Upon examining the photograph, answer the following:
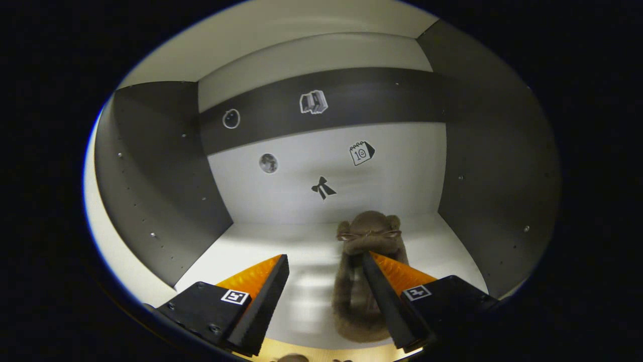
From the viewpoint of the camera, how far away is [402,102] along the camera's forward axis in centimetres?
20.9

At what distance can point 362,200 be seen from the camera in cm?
29.0

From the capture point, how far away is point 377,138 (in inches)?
9.52

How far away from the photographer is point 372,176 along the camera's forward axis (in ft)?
0.884

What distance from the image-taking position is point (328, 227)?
12.27 inches

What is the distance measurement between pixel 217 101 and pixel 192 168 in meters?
0.168

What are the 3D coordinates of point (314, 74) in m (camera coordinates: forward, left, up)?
(0.207, 0.014, 0.212)

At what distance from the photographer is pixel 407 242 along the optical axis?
22.7 cm

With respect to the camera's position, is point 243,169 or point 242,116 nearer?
point 242,116

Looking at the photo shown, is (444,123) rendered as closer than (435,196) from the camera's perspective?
Yes

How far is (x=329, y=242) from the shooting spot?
0.873 ft

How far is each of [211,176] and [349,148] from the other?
0.309 m

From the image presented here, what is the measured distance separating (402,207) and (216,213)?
0.405 meters

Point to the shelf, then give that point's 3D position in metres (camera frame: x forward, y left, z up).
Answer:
(281, 241), at (0.284, 0.080, -0.122)

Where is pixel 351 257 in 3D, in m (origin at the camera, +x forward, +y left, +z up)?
(0.147, -0.030, -0.084)

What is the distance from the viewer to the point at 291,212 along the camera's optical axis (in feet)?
1.057

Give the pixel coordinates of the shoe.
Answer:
(364,281)

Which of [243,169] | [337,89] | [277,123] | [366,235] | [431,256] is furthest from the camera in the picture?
[243,169]

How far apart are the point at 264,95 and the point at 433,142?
31.6 cm
